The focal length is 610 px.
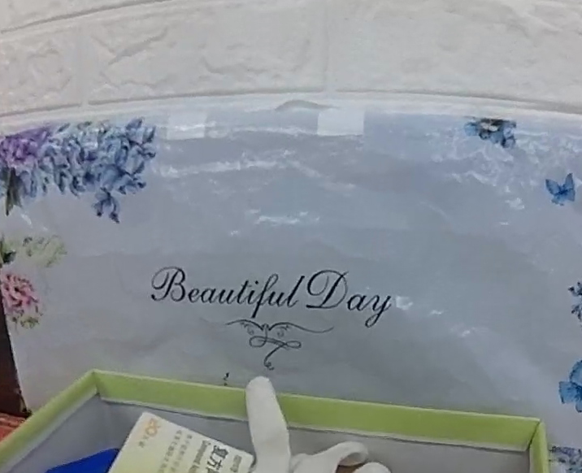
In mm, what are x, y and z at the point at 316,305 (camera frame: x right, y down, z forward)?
(16, 44, 388)

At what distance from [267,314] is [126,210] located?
0.412 feet

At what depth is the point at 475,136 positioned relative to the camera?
0.345 meters

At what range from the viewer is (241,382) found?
0.418m

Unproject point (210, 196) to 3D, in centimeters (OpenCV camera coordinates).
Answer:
(-5.3, -2.7, 40.0)

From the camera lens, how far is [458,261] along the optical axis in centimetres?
35.8

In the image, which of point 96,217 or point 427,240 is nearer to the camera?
point 427,240

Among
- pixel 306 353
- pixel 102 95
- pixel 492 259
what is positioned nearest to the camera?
pixel 492 259

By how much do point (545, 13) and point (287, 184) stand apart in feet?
0.652

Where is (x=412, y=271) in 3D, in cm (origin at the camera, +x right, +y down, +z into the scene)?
(7.5, 2.0, 36.7)

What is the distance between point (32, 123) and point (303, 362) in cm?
29.7

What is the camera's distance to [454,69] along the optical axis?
14.24 inches

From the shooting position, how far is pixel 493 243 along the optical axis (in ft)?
1.145

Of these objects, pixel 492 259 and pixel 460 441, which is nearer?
pixel 460 441

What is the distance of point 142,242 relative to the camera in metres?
0.421

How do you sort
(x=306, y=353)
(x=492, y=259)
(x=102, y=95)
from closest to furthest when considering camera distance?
(x=492, y=259), (x=306, y=353), (x=102, y=95)

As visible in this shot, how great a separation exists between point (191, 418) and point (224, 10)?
273 mm

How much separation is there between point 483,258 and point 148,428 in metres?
0.217

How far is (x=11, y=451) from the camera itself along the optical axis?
28.0 centimetres

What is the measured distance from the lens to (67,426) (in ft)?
1.074

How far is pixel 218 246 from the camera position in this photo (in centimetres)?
40.3

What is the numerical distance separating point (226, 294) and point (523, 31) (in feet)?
0.857

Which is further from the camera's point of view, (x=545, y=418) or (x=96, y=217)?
(x=96, y=217)
